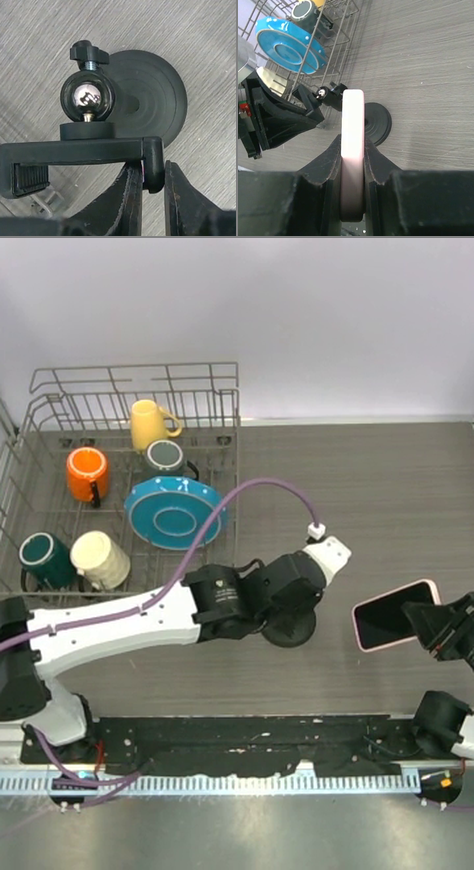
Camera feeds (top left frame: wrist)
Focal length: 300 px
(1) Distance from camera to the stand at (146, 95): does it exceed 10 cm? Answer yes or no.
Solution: Yes.
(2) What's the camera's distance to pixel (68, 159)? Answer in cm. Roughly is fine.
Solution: About 13 cm.
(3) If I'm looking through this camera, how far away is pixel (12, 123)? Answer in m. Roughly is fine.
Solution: About 0.35 m.
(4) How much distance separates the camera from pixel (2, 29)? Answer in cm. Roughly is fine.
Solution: About 35 cm.
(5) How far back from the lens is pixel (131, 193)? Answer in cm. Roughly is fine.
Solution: About 10 cm.
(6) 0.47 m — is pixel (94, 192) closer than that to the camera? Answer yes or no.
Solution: Yes.
